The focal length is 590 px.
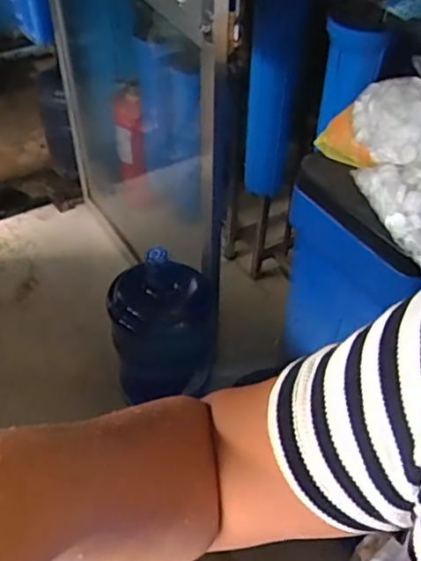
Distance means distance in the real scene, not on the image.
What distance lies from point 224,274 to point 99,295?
40.2cm

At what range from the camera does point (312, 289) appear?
1.19 m

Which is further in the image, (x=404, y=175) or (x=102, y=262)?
(x=102, y=262)

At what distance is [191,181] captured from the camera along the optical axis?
7.078ft

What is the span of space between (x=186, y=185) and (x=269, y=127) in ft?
2.35

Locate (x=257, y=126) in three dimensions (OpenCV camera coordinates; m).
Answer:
(0.112, -0.357, 1.445)

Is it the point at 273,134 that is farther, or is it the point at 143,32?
the point at 143,32

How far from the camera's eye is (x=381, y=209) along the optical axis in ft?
3.14

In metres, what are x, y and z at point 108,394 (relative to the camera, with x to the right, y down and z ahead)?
(-0.323, 0.366, 1.867)

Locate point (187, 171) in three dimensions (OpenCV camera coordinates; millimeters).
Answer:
(-83, -393, 2243)

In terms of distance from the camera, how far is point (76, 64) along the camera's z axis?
2480 millimetres

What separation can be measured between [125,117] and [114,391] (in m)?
0.89

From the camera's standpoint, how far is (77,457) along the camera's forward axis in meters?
0.20

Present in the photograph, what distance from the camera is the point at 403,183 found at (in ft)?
3.12

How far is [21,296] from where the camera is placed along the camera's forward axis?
183.5 cm

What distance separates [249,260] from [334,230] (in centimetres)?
88.5

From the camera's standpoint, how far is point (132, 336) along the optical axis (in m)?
1.37

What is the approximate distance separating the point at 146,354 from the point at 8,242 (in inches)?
34.24

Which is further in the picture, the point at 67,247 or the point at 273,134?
the point at 67,247

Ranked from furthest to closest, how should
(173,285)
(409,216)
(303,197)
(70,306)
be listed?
(70,306) > (173,285) > (303,197) > (409,216)

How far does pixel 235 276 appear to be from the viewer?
6.340 feet

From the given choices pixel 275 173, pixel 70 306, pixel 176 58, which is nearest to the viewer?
pixel 275 173

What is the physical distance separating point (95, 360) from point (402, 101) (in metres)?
1.20
